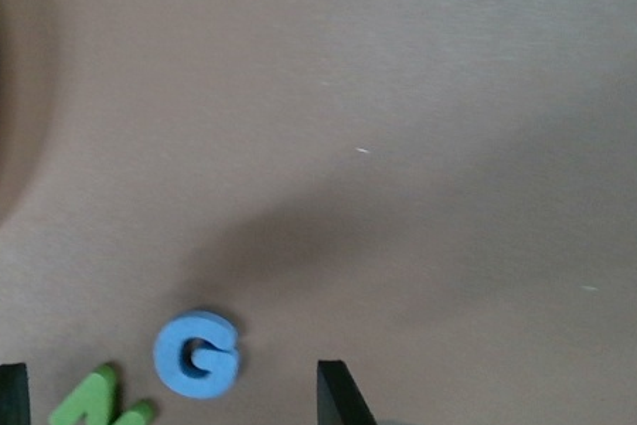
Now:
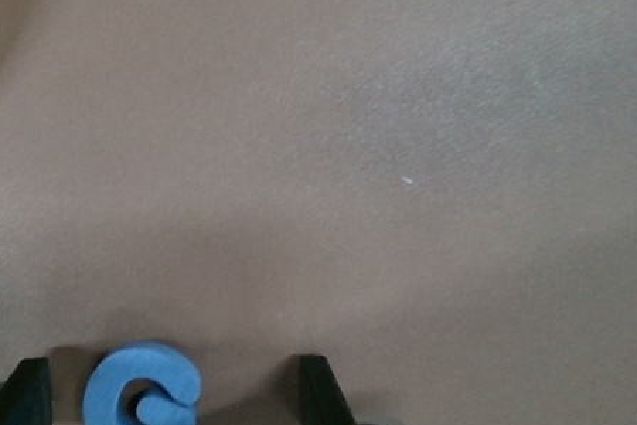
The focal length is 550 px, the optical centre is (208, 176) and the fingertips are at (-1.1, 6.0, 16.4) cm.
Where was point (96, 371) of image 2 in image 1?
[158, 338]
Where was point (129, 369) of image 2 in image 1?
[182, 333]
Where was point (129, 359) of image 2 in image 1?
[181, 326]
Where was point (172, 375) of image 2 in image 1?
[214, 333]
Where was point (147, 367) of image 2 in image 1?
[195, 330]
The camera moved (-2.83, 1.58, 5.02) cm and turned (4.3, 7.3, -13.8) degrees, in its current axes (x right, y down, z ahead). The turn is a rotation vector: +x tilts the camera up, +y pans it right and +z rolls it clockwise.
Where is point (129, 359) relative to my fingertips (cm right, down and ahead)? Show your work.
Same point in image 1: (181, 326)
Lens distortion: small
Corrected for the turn = (181, 326) rotated by (-4.3, -7.3, 13.8) degrees = (67, 354)
Disparity in x = 67 − 129 = -62 px
Pixels from centre = 67 − 208 = -141 px
Depth = (focal length × move right − pixels from centre × move ahead) ÷ disparity = (550 × (-2.83) − (-141) × 5.02) ÷ (-62) = (-1556.5 − (-707.82)) ÷ (-62) = -848.68 ÷ (-62) = 13.7 cm
Right of the camera = (x − centre x) × depth ÷ focal length = (129 − 208) × 13.7 ÷ 550 = -2.0 cm
Down from the camera = (y − centre y) × depth ÷ focal length = (359 − 176) × 13.7 ÷ 550 = 4.6 cm
Offset = (right, down, depth) − fingertips = (-2.0, 4.6, 13.7) − (-1.1, 6.0, 16.4) = (-0.9, -1.4, -2.7) cm
Would the fingertips close on that exact spot? maybe
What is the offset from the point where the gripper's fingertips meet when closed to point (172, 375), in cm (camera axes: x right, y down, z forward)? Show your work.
Same point in image 1: (214, 333)
Lens distortion: small
Corrected for the turn = (214, 333) rotated by (-4.3, -7.3, 13.8) degrees = (99, 369)
Disparity in x = 99 − 172 = -73 px
Pixels from centre = 99 − 208 = -109 px
Depth = (focal length × move right − pixels from centre × move ahead) ÷ disparity = (550 × (-2.83) − (-109) × 5.02) ÷ (-73) = (-1556.5 − (-547.18)) ÷ (-73) = -1009.32 ÷ (-73) = 13.8 cm
Right of the camera = (x − centre x) × depth ÷ focal length = (172 − 208) × 13.8 ÷ 550 = -0.9 cm
Down from the camera = (y − centre y) × depth ÷ focal length = (375 − 176) × 13.8 ÷ 550 = 5.0 cm
Offset = (right, down, depth) − fingertips = (-0.9, 5.0, 13.8) − (-1.1, 6.0, 16.4) = (0.2, -1.0, -2.6) cm
Would the fingertips close on that exact spot? maybe
